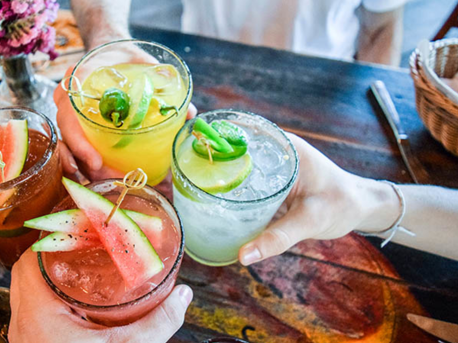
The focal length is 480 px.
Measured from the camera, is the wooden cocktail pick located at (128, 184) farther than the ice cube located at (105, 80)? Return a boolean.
false
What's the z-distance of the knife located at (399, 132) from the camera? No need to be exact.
~45 centimetres
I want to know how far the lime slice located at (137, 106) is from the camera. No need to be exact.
~32 centimetres
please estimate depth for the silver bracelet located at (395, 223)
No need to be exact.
~36 centimetres
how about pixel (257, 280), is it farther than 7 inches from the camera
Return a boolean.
true
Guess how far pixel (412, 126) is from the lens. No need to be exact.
~45 centimetres
